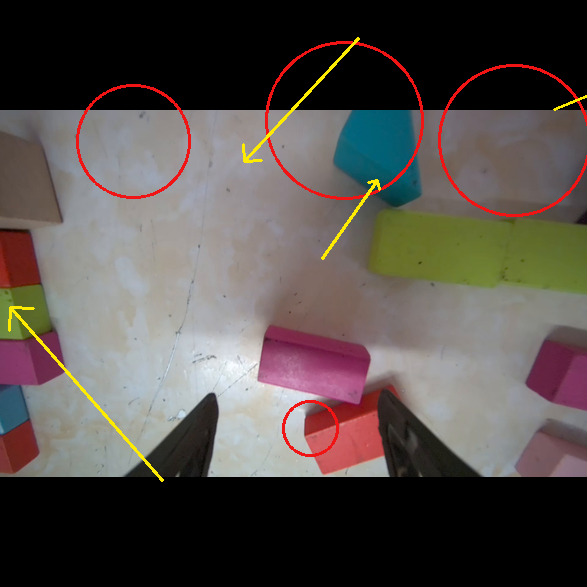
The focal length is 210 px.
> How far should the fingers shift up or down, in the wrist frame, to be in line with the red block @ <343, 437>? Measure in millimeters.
Go 39mm down.
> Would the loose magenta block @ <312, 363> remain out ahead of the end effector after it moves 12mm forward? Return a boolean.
true
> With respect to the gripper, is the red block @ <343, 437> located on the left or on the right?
Pretty sure it's right.
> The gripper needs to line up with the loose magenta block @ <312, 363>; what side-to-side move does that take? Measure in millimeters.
I'd say 9mm to the right.
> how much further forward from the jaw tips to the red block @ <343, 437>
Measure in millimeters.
Roughly 10mm ahead of the tips.
